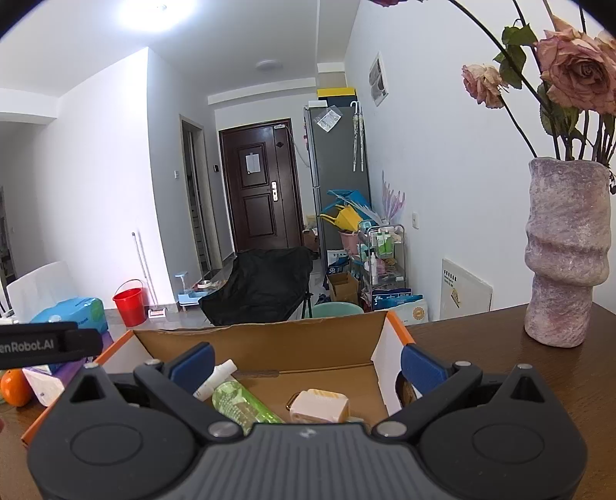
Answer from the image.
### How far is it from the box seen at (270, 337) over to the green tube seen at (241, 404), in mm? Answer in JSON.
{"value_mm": 118}

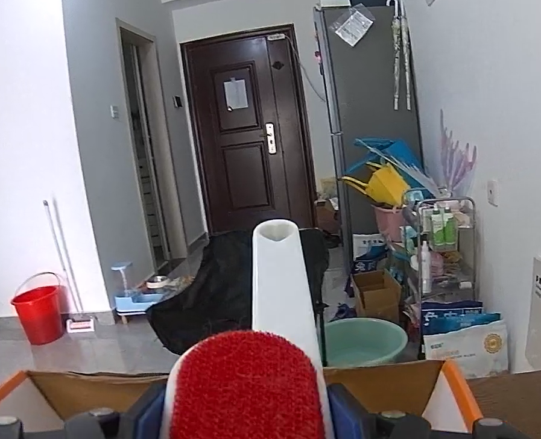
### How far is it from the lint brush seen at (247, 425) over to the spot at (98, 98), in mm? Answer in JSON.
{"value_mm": 2938}

